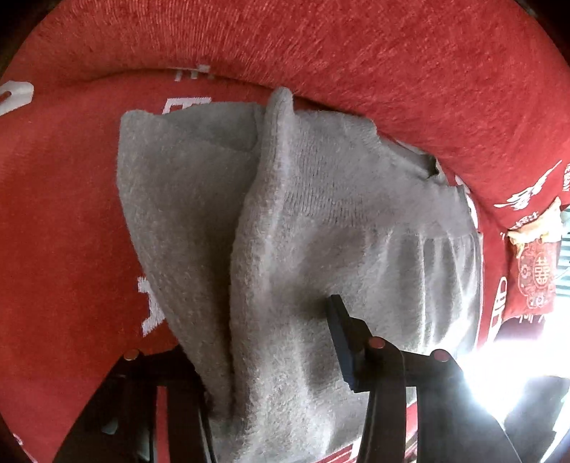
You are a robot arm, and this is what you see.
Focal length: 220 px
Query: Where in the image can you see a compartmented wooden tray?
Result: I don't see the compartmented wooden tray anywhere in the frame.
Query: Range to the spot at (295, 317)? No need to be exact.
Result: 116 mm.
